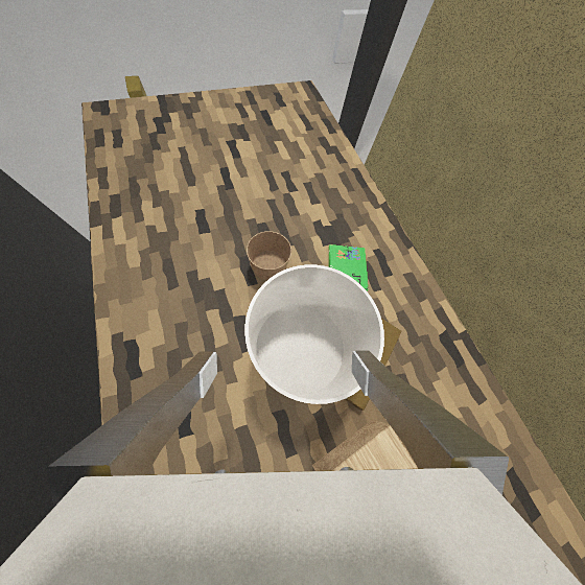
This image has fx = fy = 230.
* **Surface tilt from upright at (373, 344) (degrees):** 0
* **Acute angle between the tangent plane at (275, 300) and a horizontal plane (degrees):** 89
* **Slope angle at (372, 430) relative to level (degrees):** 90
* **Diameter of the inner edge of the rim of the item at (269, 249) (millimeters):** 60
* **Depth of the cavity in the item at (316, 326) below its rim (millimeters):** 114
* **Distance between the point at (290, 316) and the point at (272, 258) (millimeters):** 97
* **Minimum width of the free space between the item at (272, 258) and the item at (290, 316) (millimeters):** 39
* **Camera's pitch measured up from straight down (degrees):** 23
